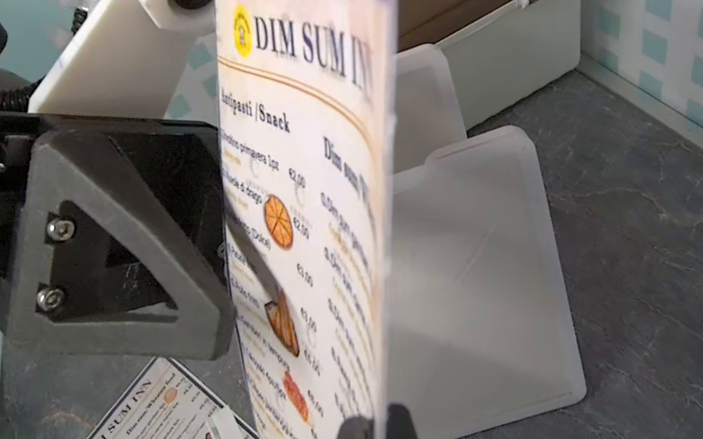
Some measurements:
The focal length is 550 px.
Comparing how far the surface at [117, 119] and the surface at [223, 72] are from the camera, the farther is the surface at [117, 119].
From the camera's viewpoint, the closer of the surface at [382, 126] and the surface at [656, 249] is the surface at [382, 126].
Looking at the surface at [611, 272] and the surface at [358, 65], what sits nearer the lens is the surface at [358, 65].
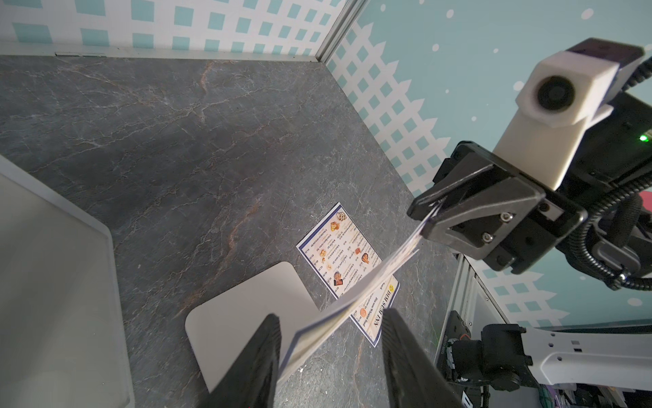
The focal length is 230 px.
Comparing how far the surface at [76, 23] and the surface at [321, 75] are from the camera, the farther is the surface at [321, 75].
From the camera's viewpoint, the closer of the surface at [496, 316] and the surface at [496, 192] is the surface at [496, 192].
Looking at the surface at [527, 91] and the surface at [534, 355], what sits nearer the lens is the surface at [527, 91].
